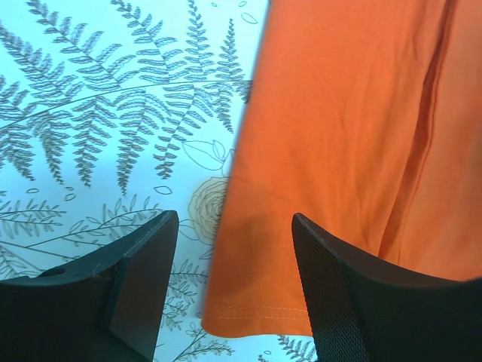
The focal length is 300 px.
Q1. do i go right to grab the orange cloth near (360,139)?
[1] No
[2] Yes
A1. [2] Yes

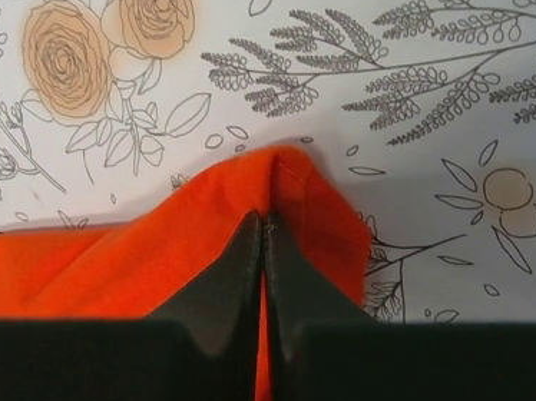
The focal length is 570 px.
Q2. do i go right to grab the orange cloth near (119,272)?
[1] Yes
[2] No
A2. [2] No

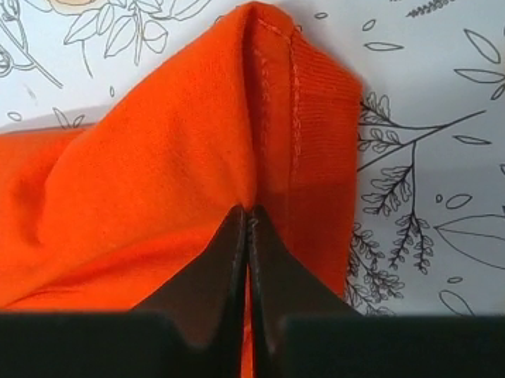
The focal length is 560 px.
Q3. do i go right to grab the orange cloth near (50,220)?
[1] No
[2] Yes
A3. [1] No

